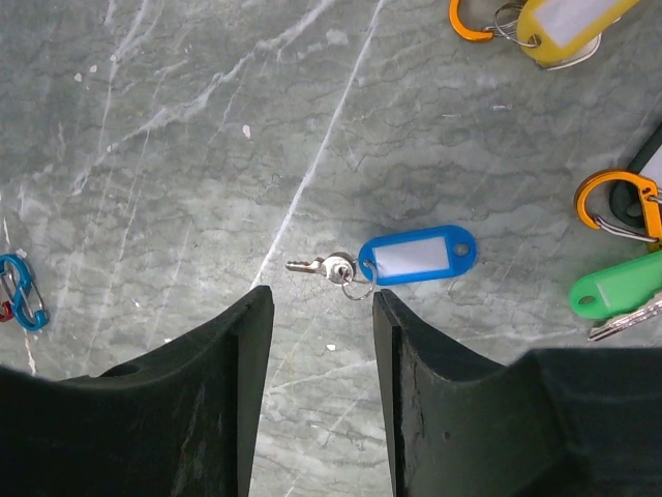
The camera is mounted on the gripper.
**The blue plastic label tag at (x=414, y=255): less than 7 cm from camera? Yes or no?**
no

